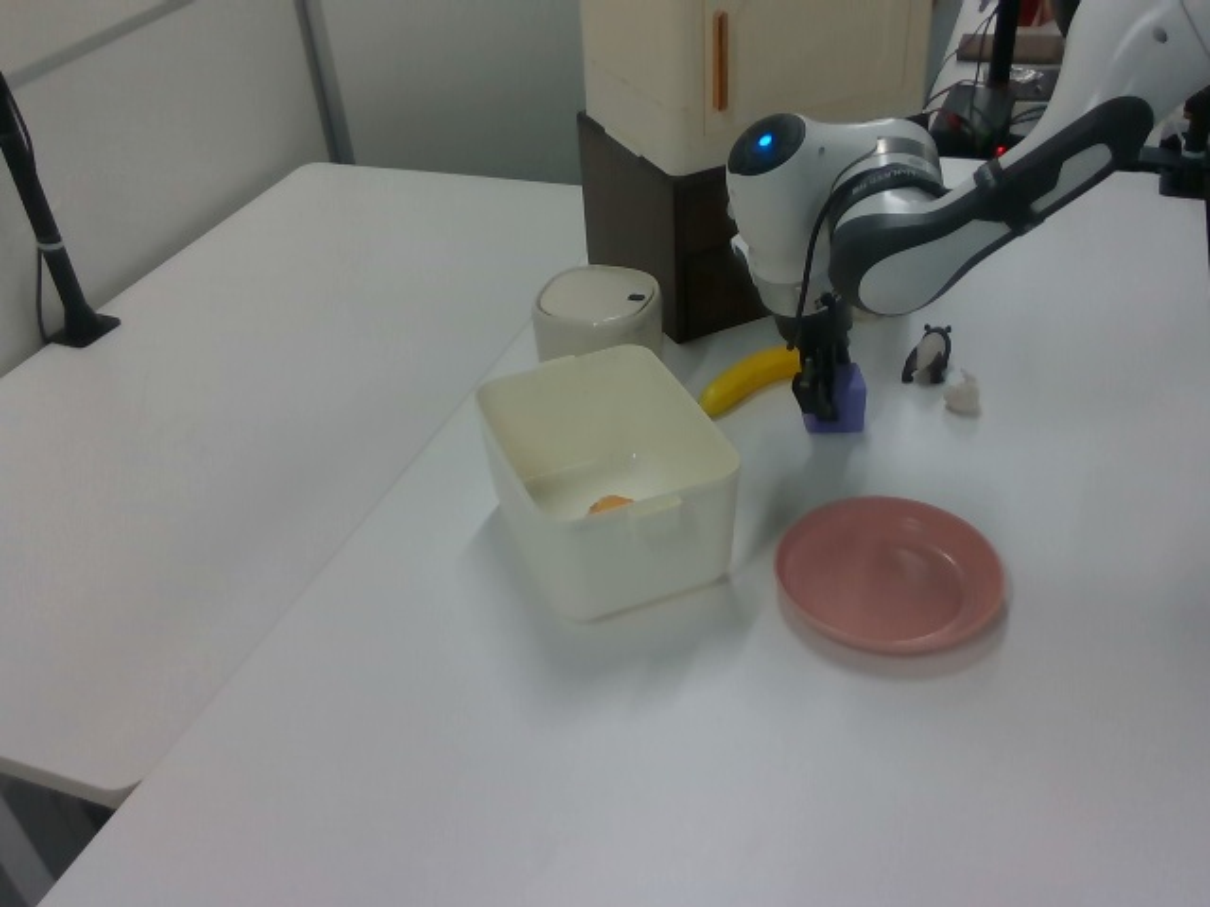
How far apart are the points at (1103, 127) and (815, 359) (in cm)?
36.6
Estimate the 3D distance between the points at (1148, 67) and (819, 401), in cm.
42.8
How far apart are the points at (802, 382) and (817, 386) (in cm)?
1.5
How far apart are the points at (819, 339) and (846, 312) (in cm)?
3.5
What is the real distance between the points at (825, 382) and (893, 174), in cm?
27.8
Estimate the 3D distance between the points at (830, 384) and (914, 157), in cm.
27.8
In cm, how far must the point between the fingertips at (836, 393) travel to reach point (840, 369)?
3.0
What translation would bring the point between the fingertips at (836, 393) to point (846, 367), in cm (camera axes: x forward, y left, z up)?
0.5, -1.1, 2.9
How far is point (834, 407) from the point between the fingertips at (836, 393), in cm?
4.6
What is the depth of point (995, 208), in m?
0.872
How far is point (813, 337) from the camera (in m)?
1.105
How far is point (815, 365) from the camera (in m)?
1.132
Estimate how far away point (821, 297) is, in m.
1.055
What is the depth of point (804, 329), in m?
1.098
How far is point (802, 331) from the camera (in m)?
1.101
